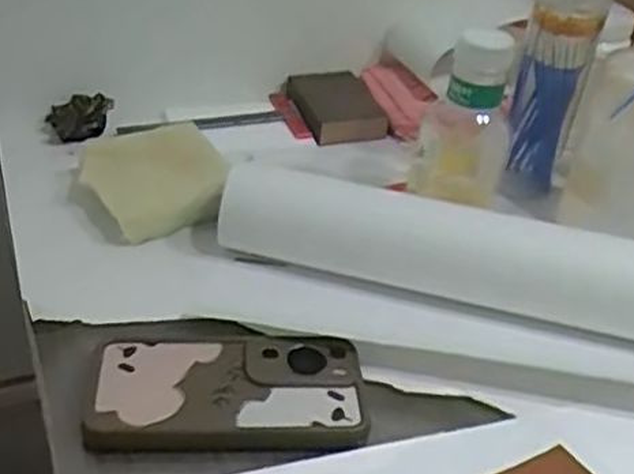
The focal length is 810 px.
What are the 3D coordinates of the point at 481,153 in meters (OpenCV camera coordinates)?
(0.128, -0.065, 0.635)

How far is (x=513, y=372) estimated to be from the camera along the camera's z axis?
52.2cm

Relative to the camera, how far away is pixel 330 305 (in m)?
0.568

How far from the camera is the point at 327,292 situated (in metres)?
0.581

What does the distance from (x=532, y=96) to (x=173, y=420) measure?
402 millimetres

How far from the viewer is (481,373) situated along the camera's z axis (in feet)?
1.701

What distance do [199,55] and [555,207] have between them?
0.358m

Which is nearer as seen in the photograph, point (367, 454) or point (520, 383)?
point (367, 454)

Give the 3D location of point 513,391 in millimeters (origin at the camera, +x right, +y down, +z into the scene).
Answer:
(121, 96, 511)

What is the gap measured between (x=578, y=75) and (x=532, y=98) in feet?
0.151

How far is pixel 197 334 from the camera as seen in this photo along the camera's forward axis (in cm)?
51.6

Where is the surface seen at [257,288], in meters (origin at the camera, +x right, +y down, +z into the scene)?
(-0.044, 0.037, 0.588)

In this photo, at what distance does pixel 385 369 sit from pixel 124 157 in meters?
0.269

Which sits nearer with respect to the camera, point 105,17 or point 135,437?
point 135,437

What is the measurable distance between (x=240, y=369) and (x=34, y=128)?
13.49 inches

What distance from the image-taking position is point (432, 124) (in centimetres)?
61.5

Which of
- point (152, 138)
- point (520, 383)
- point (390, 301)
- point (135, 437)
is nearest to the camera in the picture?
point (135, 437)

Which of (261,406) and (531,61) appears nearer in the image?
(261,406)

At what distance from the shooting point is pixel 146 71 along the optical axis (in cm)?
74.4

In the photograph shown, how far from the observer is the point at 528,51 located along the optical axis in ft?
2.125

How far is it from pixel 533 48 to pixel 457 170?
11.6cm

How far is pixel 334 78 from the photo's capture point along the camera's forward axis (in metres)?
0.790

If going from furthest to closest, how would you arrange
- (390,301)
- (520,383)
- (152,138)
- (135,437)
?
1. (152,138)
2. (390,301)
3. (520,383)
4. (135,437)
